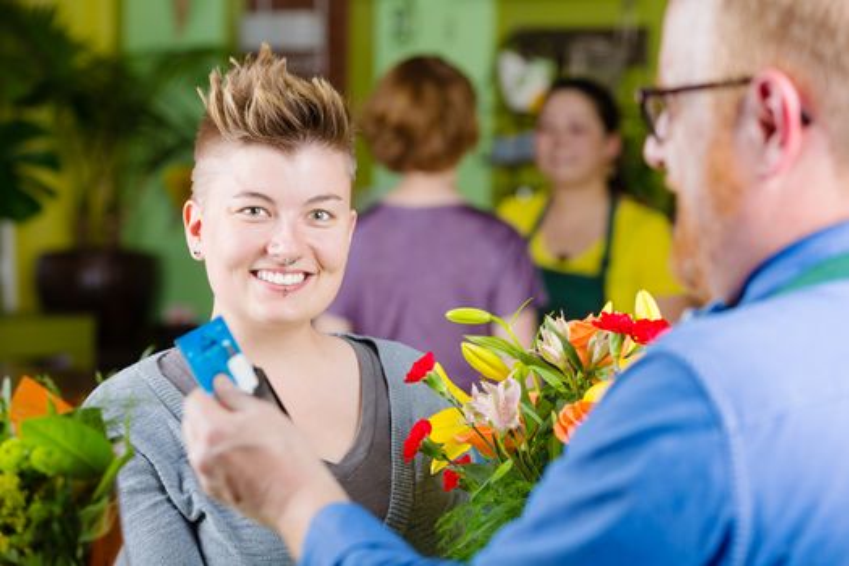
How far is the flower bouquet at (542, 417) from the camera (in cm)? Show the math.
Edge pixels: (648, 292), (439, 552)
Physical size ≈ 28.2 cm
Size in pixels = √((648 − 439)² + (552 − 292)²) = 334 px
Focal length ≈ 1970 px
Depth = focal length × physical size ÷ size in pixels = 1970 × 28.2 ÷ 334 = 166.3 cm
